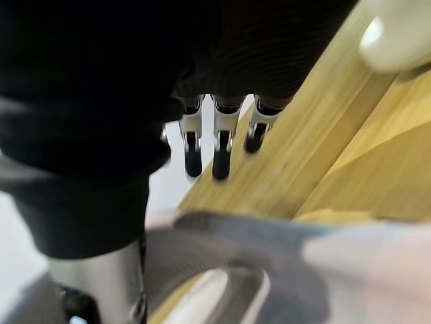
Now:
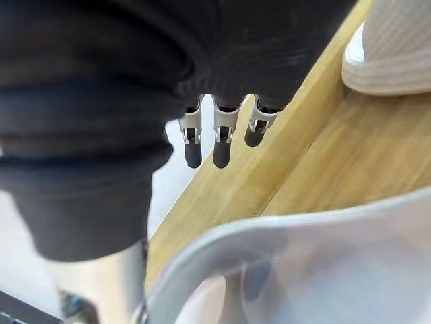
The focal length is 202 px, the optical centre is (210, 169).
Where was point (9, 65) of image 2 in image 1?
on the gripper
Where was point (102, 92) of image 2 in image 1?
on the gripper
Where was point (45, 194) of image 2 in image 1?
on the gripper
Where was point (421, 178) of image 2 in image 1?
out of view
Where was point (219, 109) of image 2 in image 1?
on the gripper
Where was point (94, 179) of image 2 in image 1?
on the gripper
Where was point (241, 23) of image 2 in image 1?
on the gripper
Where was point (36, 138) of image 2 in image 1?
on the gripper
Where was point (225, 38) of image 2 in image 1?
on the gripper
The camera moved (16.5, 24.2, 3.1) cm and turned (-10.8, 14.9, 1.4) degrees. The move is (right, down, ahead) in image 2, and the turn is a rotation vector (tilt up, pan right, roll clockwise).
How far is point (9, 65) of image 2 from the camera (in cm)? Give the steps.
Match in image 1: it moves with the camera, so can't triangulate
Depth by eye ≈ 3.3 cm
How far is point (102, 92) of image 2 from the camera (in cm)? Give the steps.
Match in image 1: it moves with the camera, so can't triangulate
Depth by eye ≈ 4.1 cm
